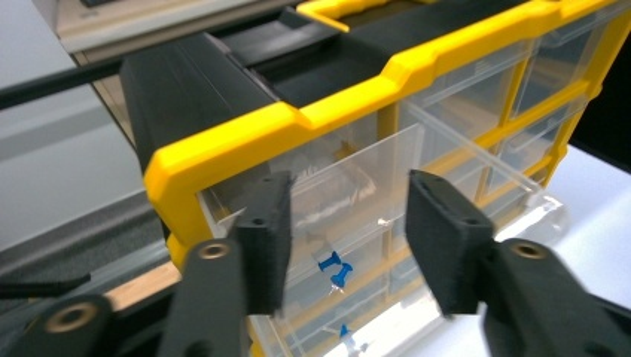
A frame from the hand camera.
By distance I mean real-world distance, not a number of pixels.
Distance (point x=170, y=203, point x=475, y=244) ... 11.6 centimetres
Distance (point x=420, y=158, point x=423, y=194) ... 9.7 centimetres
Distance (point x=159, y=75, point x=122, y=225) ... 145.2 centimetres
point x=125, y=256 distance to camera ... 129.5 centimetres
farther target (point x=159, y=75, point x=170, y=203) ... point x=159, y=75
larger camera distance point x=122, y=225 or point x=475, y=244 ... point x=122, y=225
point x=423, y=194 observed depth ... 9.0 centimetres
